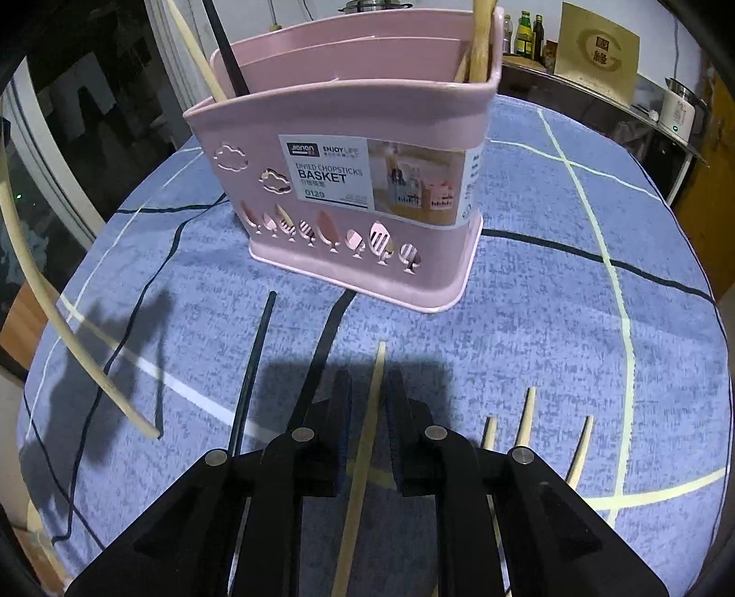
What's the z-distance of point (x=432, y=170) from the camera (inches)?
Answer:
3.3
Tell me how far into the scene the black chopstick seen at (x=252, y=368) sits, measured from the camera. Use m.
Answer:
0.135
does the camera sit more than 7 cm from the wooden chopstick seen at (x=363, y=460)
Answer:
Yes.
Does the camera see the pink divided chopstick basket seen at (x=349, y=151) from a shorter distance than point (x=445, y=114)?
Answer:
No.
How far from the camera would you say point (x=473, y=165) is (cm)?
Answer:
8.2
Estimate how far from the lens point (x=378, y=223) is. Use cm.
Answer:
11.5
